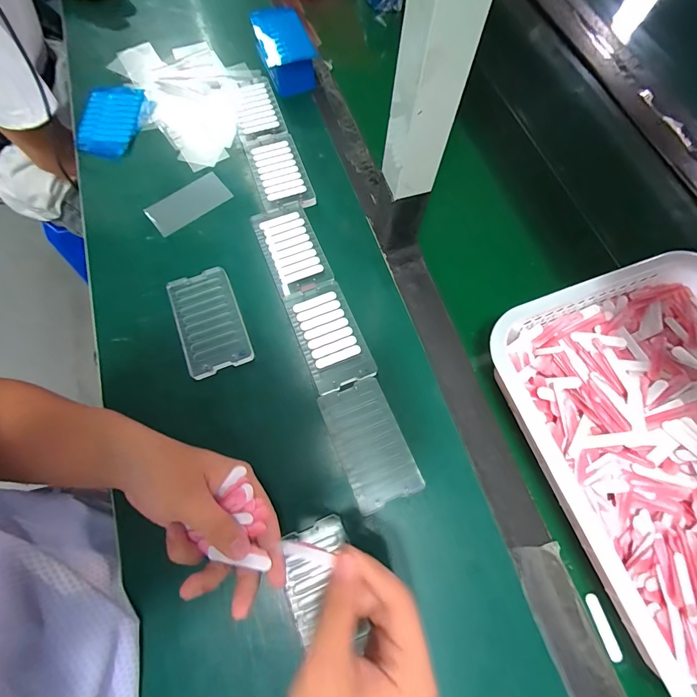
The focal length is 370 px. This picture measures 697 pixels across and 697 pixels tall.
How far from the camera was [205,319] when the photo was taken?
1.369 ft

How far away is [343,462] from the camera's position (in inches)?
14.63

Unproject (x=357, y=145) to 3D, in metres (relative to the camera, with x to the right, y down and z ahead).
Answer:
(0.013, -0.283, 0.520)

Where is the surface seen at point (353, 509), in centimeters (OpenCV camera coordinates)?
(0.5, 15.5, 35.6)

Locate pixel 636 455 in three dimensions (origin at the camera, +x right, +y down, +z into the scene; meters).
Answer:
(0.254, 0.094, 0.327)

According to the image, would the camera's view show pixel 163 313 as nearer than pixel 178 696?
No

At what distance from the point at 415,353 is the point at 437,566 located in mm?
211

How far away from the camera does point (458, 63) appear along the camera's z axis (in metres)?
0.261

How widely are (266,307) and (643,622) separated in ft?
1.484

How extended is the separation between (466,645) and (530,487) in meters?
0.151

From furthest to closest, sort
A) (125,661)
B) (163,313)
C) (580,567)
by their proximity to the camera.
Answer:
(163,313)
(580,567)
(125,661)

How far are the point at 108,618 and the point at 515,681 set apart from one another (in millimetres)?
342

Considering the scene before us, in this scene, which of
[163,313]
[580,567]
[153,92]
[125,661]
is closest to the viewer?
[125,661]

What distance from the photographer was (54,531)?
33.8cm

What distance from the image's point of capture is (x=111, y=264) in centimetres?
44.5

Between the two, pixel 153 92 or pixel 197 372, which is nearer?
pixel 197 372

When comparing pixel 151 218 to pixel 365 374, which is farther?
pixel 151 218

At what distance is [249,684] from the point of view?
316 mm

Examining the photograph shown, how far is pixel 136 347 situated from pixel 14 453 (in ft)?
0.499

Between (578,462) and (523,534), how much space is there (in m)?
0.087

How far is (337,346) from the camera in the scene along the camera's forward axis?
0.406m

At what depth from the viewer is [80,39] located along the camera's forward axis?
24.55 inches

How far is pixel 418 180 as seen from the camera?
35.9 centimetres
